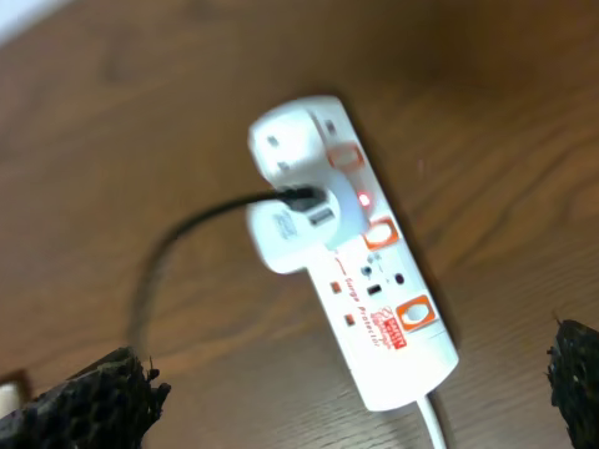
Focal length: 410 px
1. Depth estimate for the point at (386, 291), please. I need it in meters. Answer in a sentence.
The point at (386, 291) appears at a camera distance of 0.245 metres.
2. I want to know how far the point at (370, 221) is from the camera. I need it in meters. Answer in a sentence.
The camera is separated from the point at (370, 221) by 0.253 metres.
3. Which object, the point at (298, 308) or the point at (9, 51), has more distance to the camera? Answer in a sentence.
Of the pair the point at (298, 308) and the point at (9, 51), the one farther out is the point at (9, 51).
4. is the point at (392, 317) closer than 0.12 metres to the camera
no
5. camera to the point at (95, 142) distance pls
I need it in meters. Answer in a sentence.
The z-distance from the camera to the point at (95, 142) is 0.354 metres.
